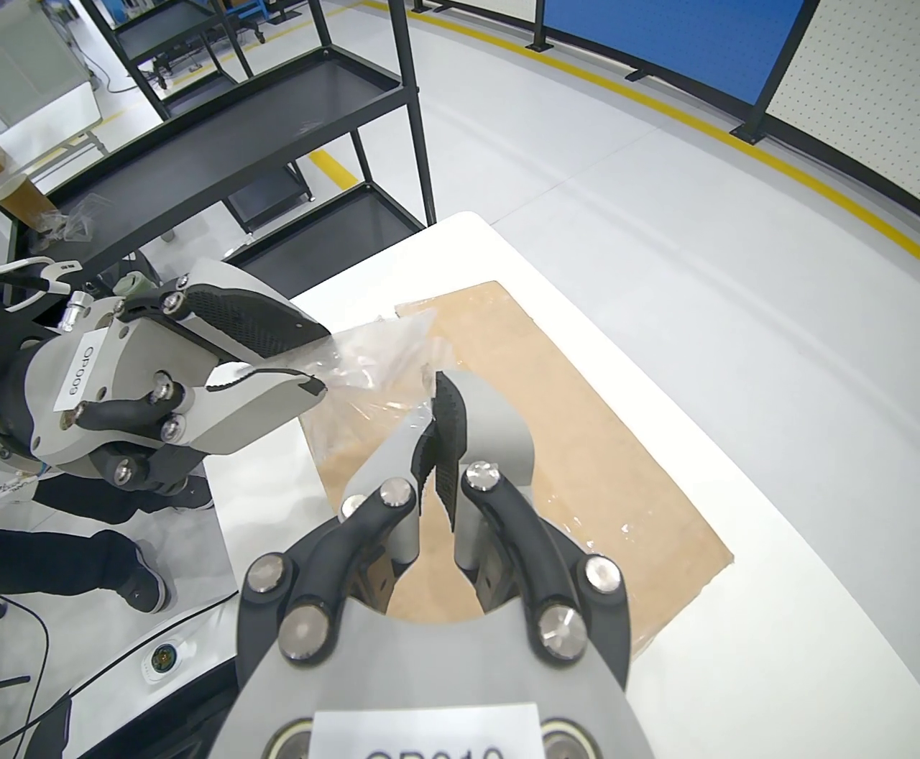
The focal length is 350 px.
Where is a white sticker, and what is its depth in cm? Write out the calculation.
Pixel: (506, 731)
Endpoints: (312, 731), (540, 731)
Size in the image = 540 - 312 = 228 px
True size ≈ 3.9 cm
Depth = focal length * true size / size in the image = 350 * 3.9 / 228 = 6.0 cm
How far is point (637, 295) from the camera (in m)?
1.22
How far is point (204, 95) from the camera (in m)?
1.40
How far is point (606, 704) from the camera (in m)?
0.06
